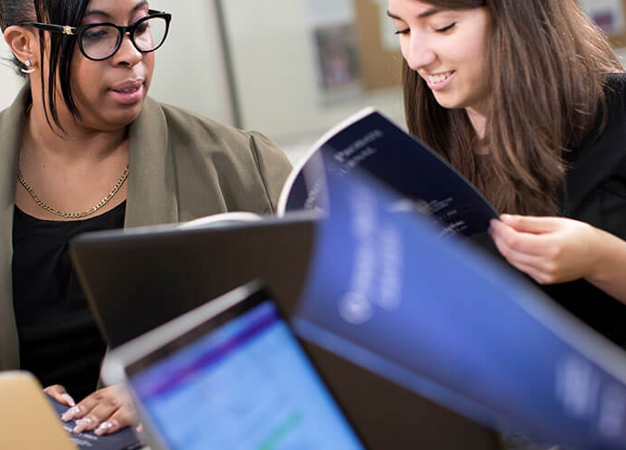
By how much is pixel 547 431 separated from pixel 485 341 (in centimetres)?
6

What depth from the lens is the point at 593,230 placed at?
46.2 inches

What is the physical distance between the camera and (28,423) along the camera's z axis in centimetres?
94

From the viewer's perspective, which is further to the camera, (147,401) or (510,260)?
(510,260)

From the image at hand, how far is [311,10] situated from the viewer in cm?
453

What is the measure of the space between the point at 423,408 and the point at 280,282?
0.66 ft

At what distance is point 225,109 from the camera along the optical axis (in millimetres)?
4643

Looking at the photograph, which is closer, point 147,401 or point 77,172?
point 147,401

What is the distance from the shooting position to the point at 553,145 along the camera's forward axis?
1.47m

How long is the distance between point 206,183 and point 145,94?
0.72 feet

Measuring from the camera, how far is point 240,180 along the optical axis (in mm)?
1737

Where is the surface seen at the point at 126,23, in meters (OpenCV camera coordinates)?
(-0.35, -0.37, 1.68)

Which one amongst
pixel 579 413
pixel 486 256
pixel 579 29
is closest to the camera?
pixel 579 413

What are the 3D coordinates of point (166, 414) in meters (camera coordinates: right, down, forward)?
(-0.10, 0.13, 0.63)

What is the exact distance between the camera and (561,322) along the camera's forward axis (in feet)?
1.71

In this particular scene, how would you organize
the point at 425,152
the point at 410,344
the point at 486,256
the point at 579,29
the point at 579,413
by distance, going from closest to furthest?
the point at 579,413
the point at 410,344
the point at 425,152
the point at 486,256
the point at 579,29

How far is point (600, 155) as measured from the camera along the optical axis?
58.6 inches

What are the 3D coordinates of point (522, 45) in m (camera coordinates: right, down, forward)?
(0.34, -0.29, 1.49)

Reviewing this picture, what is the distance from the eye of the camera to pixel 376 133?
3.19 feet

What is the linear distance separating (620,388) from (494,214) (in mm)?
585

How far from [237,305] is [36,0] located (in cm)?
118

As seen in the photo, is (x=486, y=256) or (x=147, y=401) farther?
(x=486, y=256)

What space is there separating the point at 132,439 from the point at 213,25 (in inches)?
141
